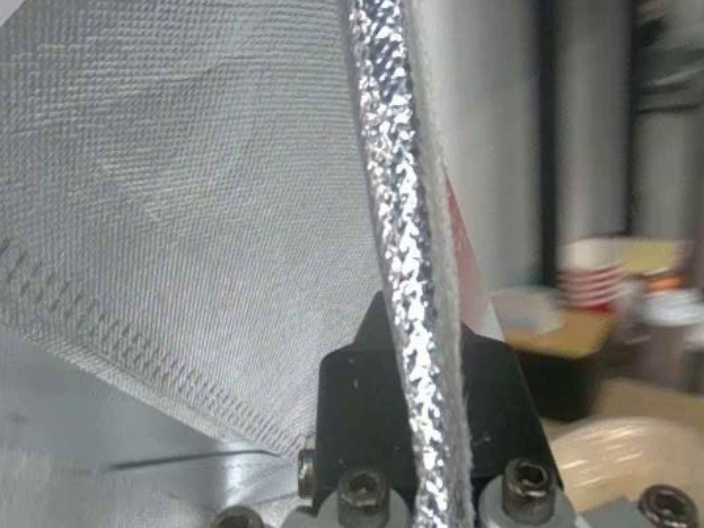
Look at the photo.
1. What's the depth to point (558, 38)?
About 0.908 metres.
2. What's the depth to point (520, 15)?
About 0.975 metres.
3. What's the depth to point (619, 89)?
About 1.318 metres.
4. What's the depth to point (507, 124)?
About 0.966 metres.
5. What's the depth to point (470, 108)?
About 0.891 metres.
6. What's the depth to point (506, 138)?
About 0.963 metres.
